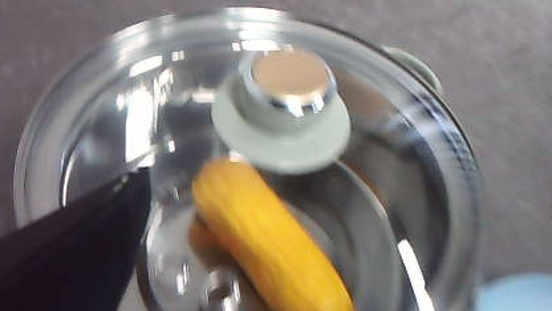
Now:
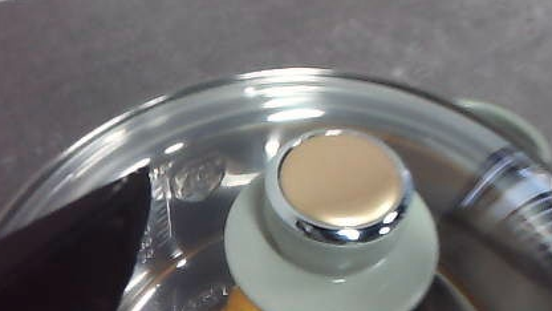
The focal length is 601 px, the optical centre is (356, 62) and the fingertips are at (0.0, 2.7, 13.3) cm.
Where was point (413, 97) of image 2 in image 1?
[346, 40]
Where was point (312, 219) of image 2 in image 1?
[272, 96]
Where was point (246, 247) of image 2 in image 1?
[226, 118]
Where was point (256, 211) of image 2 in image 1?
[233, 97]
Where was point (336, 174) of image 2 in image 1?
[289, 73]
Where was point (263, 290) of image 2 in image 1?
[238, 142]
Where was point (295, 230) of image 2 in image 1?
[260, 103]
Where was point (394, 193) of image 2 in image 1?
[323, 86]
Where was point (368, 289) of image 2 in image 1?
[303, 146]
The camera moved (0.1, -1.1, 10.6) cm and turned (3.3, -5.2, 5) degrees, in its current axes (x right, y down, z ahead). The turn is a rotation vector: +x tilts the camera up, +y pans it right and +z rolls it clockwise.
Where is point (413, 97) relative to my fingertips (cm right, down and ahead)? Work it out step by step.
Same point in image 1: (346, 40)
Lens distortion: small
Without the rotation = (346, 40) rotated by (-3.3, 5.2, -5) degrees = (400, 73)
Parallax in y = 73 - 97 = -24 px
Pixels from centre = 73 - 62 = 11 px
Depth = (focal length * move down - pixels from centre * move ahead) / parallax = (601 * (-1.1) - 11 * 10.6) / (-24) = (-661.1 - 116.6) / (-24) = -777.7 / (-24) = 32.4 cm
Right of the camera = (x - centre x) * depth / focal length = (413 - 356) * 32.4 / 601 = 3.1 cm
Down from the camera = (y - centre y) * depth / focal length = (97 - 62) * 32.4 / 601 = 1.9 cm
Offset = (right, down, depth) - fingertips = (3.1, 1.9, 32.4) - (0.0, 2.7, 13.3) = (3.1, -0.8, 19.1) cm
Between the fingers? no
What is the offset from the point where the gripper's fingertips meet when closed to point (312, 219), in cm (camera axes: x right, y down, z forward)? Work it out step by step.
Same point in image 1: (272, 96)
Lens distortion: small
Without the rotation = (272, 96) rotated by (-3.3, 5.2, -5) degrees = (331, 135)
Parallax in y = 135 - 219 = -84 px
Pixels from centre = 135 - 62 = 73 px
Depth = (focal length * move down - pixels from centre * move ahead) / parallax = (601 * (-1.1) - 73 * 10.6) / (-84) = (-661.1 - 773.8) / (-84) = -1434.9 / (-84) = 17.1 cm
Right of the camera = (x - centre x) * depth / focal length = (312 - 356) * 17.1 / 601 = -1.3 cm
Down from the camera = (y - centre y) * depth / focal length = (219 - 62) * 17.1 / 601 = 4.5 cm
Offset = (right, down, depth) - fingertips = (-1.3, 4.5, 17.1) - (0.0, 2.7, 13.3) = (-1.3, 1.8, 3.8) cm
Between the fingers? no
